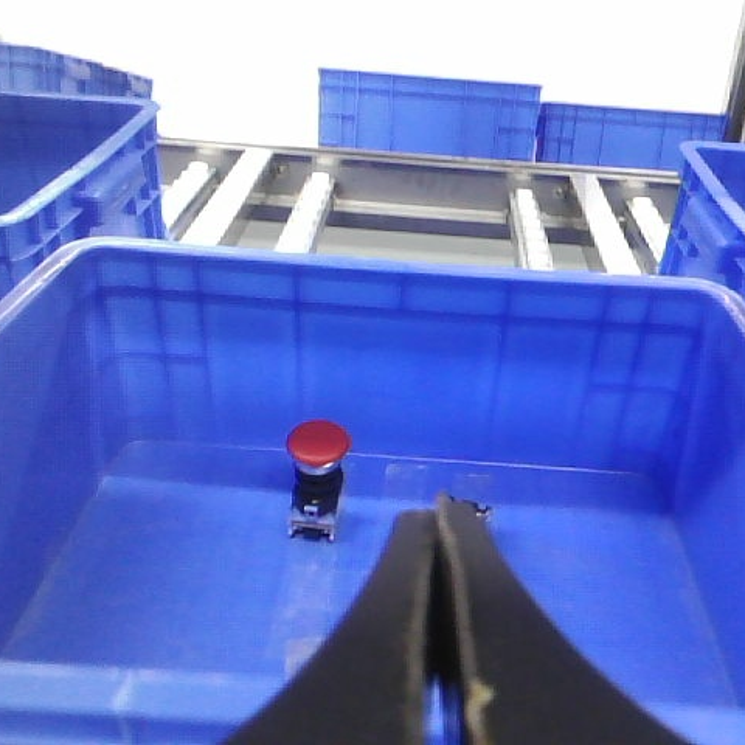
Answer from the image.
Is the red button small enough across to fit a 2 cm opening? Answer in JSON.
Answer:
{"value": false}
